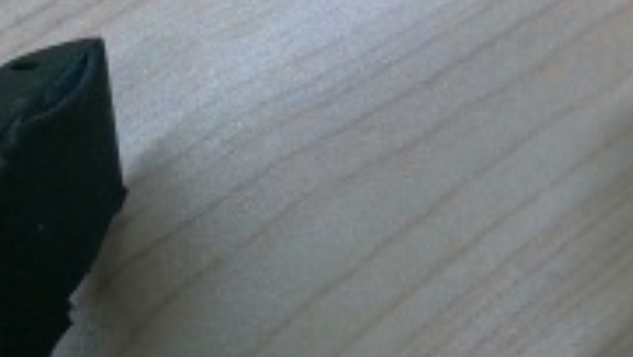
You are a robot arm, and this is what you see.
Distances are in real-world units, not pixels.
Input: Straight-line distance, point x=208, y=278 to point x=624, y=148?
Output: 5.9cm
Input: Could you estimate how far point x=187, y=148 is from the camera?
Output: 10.6cm
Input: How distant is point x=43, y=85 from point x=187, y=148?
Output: 3.0cm
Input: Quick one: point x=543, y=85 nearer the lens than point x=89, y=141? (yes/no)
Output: No
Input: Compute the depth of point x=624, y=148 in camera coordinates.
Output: 10.3cm
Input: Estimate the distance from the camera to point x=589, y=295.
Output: 9.7cm
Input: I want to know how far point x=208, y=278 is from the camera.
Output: 10.0cm
